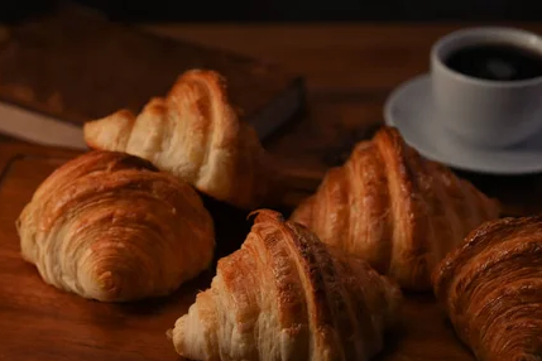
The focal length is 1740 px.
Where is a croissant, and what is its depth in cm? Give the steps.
Position in the image: (289, 311)
Edge pixels: (176, 321), (398, 308)
Size in the image = √((398 - 176)² + (321 - 308)²) = 222 px
True size ≈ 11.3 cm
Distance = focal length · true size / size in the image = 1740 · 11.3 / 222 = 88.6 cm
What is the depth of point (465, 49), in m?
1.123
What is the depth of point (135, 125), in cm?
100.5
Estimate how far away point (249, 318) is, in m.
0.881
